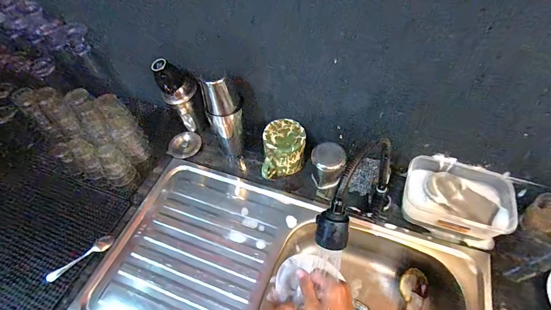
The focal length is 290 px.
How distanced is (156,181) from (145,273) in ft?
0.738

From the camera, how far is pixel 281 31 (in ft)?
2.240

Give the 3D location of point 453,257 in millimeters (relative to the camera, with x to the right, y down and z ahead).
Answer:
(360, 208, 589)

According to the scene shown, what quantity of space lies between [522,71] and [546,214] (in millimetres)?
298

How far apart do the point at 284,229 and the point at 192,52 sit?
457mm

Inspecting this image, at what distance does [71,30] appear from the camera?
728 mm

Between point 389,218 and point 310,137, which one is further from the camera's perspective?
point 310,137

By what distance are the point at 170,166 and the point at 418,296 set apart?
66.1cm

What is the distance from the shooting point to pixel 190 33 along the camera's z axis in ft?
2.161

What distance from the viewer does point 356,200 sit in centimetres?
67.3

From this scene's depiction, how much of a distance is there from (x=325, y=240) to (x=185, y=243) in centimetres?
35.7

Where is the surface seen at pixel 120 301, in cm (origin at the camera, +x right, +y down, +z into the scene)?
(-30.3, 28.6, 56.9)

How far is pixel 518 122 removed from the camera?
1.869ft

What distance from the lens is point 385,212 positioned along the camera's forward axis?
656mm

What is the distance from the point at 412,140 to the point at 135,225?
25.53 inches

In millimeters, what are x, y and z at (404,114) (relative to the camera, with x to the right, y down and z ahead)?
(284, -88, 641)

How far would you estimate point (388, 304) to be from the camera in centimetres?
65.9

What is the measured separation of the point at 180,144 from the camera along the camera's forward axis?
0.783 m

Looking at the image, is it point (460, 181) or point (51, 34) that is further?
point (51, 34)

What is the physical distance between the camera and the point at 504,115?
57.3cm

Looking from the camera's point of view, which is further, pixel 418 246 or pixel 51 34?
pixel 51 34
